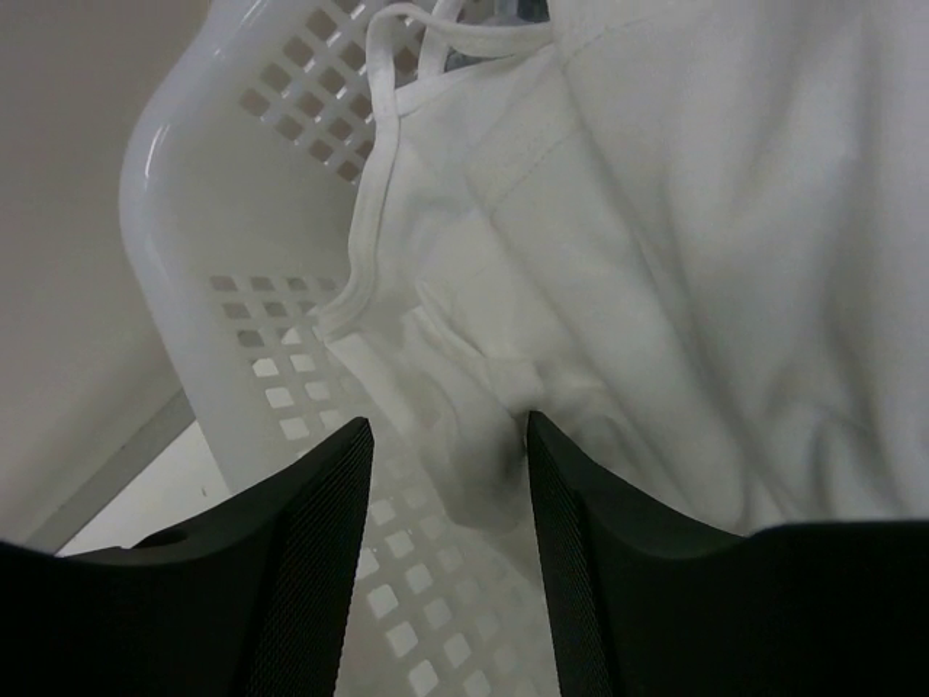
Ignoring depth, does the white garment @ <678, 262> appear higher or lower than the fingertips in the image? In the image, the white garment @ <678, 262> appears higher than the fingertips.
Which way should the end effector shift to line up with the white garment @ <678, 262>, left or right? Right, judging by the image.
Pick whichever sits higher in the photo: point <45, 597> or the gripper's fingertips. In the photo, the gripper's fingertips appear higher than point <45, 597>.
